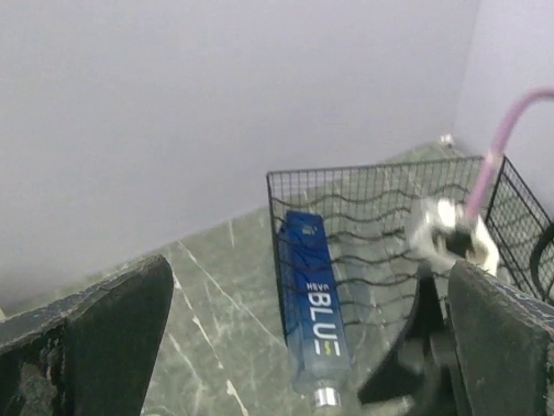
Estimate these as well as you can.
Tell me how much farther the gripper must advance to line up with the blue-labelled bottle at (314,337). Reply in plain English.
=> The forward offset of the blue-labelled bottle at (314,337) from the gripper's fingertips along the tool axis is 0.157 m.
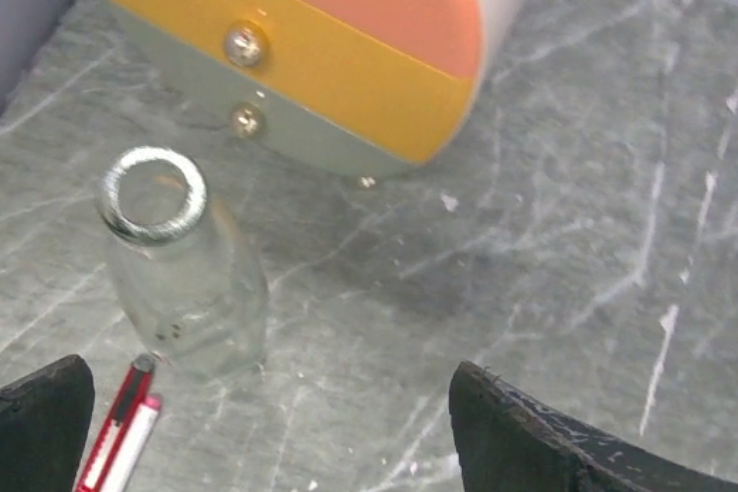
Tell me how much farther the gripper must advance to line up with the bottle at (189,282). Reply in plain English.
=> The forward offset of the bottle at (189,282) from the gripper's fingertips along the tool axis is 0.048 m.
